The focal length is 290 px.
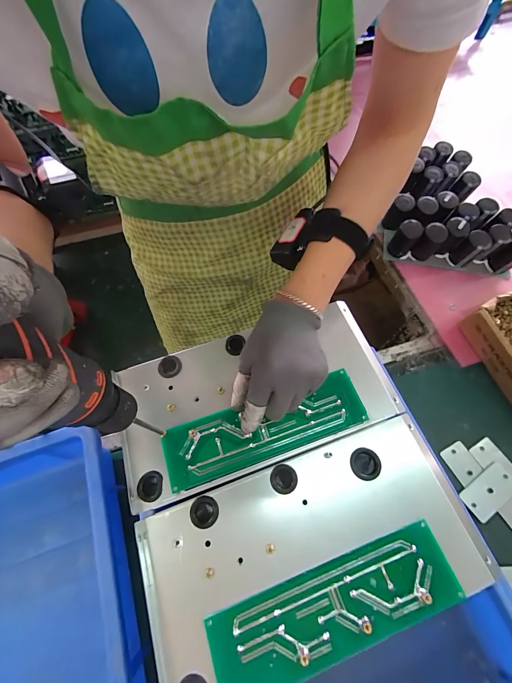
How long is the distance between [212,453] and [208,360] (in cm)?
31.7

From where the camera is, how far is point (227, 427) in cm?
30.1

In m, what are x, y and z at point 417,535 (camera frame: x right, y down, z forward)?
(0.143, 0.172, 0.260)

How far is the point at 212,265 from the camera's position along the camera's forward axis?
1.383 ft

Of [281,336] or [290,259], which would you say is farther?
[290,259]

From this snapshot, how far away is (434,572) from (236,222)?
0.403 metres

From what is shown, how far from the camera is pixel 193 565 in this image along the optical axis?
0.256 metres

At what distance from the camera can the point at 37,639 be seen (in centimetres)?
29.5

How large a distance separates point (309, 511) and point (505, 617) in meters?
0.181

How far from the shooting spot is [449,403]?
41.1 cm

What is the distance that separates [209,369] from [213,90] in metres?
0.460

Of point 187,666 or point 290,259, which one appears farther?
point 290,259

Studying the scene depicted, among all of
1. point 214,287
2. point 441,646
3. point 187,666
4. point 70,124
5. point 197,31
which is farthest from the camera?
point 214,287

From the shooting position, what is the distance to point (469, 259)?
0.463m

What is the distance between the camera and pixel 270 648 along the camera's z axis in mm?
231

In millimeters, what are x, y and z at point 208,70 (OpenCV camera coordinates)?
(-30, -169, 183)

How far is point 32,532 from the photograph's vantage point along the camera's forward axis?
331 mm

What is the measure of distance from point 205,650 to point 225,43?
420 mm

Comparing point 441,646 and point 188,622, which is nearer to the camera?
point 188,622

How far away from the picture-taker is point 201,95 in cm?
19.8

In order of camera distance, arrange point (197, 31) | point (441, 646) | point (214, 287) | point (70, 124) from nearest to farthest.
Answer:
point (197, 31) < point (70, 124) < point (441, 646) < point (214, 287)

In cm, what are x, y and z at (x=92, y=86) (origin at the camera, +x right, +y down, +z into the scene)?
(-10.0, -15.6, 18.0)

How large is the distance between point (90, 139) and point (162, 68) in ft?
0.230
